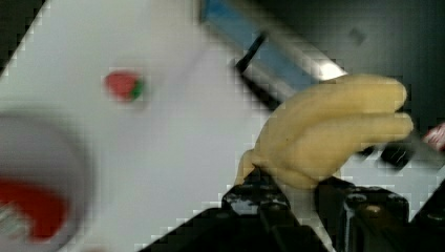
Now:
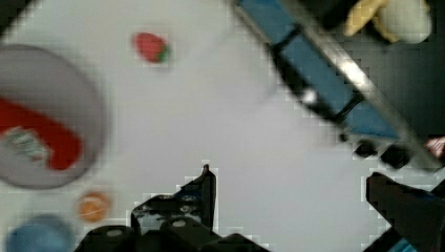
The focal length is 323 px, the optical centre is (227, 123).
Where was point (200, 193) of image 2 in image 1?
on the gripper
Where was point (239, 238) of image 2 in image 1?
on the gripper
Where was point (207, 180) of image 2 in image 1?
on the gripper
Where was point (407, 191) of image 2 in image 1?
on the gripper
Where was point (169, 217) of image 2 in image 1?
on the gripper
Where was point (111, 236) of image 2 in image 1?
on the gripper
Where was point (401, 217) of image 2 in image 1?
on the gripper
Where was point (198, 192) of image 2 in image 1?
on the gripper
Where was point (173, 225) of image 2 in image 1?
on the gripper
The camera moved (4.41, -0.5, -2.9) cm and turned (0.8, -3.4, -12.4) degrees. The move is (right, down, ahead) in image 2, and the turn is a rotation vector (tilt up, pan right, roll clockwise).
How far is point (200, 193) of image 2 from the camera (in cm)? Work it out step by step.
In image 1: it moves with the camera, so can't triangulate
Depth by eye ≈ 12.8 cm
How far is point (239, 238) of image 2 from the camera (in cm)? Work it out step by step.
In image 1: it moves with the camera, so can't triangulate
Depth by eye ≈ 8.7 cm
